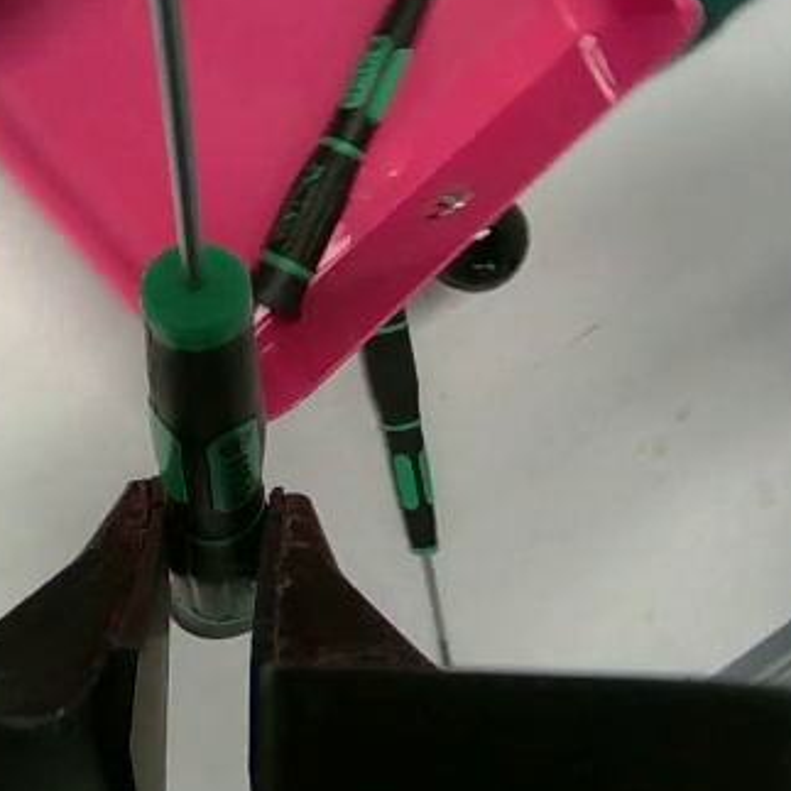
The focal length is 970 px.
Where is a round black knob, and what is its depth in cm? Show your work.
Location: (500, 251)
Edges: (461, 289), (527, 224)
Size in the image = √((527 - 461)² + (289 - 224)²) = 93 px
Actual size ≈ 2.6 cm
Distance = focal length · actual size / size in the image = 970 · 2.6 / 93 = 27.1 cm
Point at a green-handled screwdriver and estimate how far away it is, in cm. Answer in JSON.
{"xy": [206, 390], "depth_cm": 10.9}
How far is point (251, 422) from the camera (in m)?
0.116
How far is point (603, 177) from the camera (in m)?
0.343
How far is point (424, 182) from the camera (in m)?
0.279
